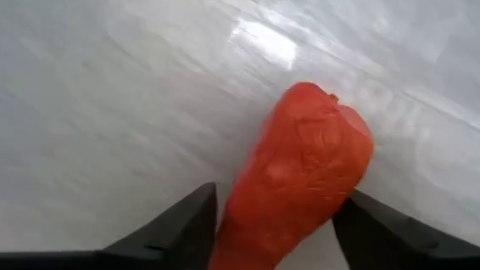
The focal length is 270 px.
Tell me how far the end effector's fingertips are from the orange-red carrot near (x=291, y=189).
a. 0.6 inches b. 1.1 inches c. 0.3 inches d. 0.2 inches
b. 1.1 inches
